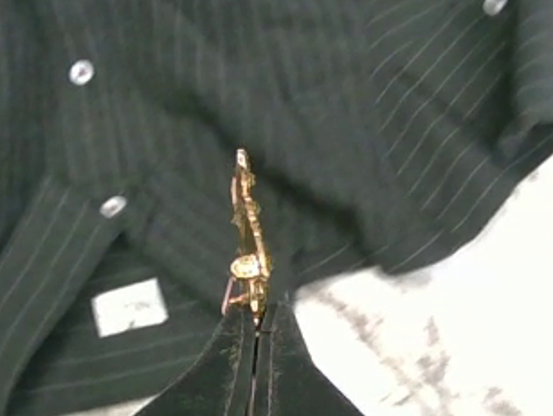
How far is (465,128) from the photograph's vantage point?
1.335ft

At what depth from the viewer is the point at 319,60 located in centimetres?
41.7

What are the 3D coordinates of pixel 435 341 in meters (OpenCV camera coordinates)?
(0.087, 0.074, 0.386)

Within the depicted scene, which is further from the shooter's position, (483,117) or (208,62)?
(483,117)

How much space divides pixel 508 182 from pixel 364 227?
90 millimetres

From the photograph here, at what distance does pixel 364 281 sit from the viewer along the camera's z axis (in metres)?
0.39

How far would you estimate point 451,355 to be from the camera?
1.262 ft

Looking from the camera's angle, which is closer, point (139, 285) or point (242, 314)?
point (242, 314)

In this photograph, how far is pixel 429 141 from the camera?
0.40m

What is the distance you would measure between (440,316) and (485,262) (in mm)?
42

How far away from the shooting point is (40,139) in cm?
38.0

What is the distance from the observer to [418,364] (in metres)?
0.38

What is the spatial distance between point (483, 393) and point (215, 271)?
0.529ft

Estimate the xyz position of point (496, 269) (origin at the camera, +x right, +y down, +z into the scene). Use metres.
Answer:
(0.126, 0.035, 0.401)

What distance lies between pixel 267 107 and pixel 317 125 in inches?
1.30

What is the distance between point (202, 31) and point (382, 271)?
0.17 metres

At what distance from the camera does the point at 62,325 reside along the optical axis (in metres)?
0.36

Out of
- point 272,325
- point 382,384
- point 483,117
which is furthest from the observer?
point 483,117

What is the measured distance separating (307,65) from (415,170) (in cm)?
8.8

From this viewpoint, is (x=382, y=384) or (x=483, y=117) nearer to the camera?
(x=382, y=384)

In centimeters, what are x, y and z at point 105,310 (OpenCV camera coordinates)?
(-8.8, 5.3, 36.3)

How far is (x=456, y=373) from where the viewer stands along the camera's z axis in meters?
0.38

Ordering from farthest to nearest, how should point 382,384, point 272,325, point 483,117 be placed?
point 483,117
point 382,384
point 272,325
